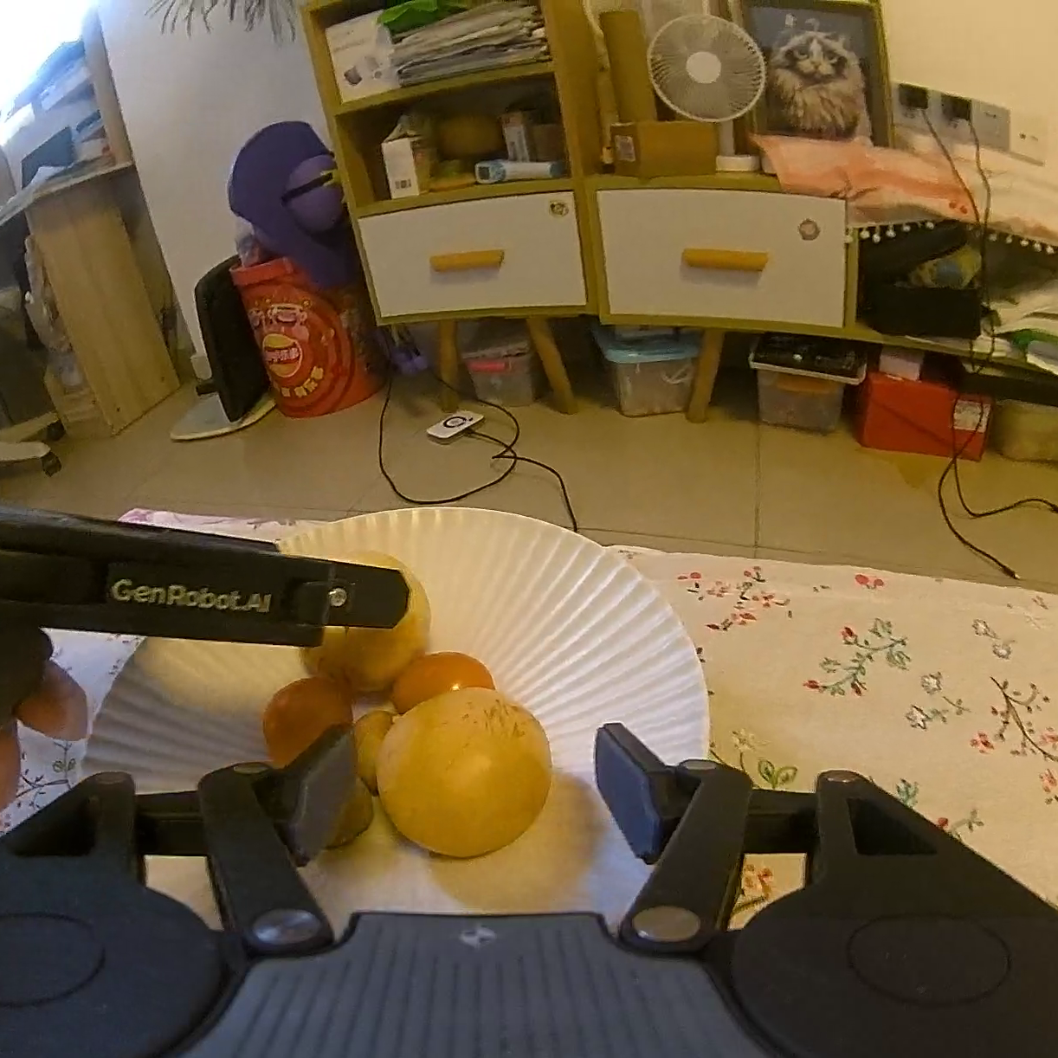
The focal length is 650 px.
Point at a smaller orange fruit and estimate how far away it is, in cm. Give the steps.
Location: (435, 674)
Edge pixels: (391, 691), (483, 664)
Apparent size = sqrt((483 - 391)^2 + (691 - 664)^2) = 96 px
Physical size ≈ 3.3 cm
Distance = focal length * physical size / apparent size = 650 * 3.3 / 96 = 22.3 cm
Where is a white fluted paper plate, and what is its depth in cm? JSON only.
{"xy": [574, 635], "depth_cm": 22.4}
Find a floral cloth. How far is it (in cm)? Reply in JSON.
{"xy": [1016, 717], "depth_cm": 17.6}
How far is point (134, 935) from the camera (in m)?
0.048
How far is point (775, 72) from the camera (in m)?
0.706
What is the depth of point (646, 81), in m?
0.723
